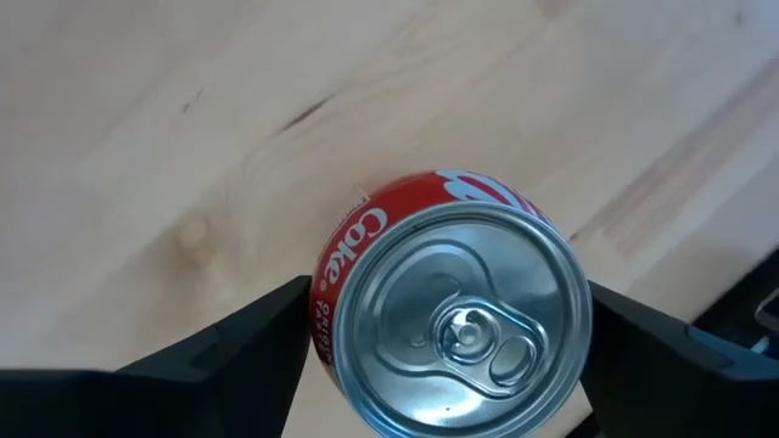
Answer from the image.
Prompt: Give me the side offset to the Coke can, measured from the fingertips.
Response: Right 0.3cm.

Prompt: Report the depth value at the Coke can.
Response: 8.3cm.

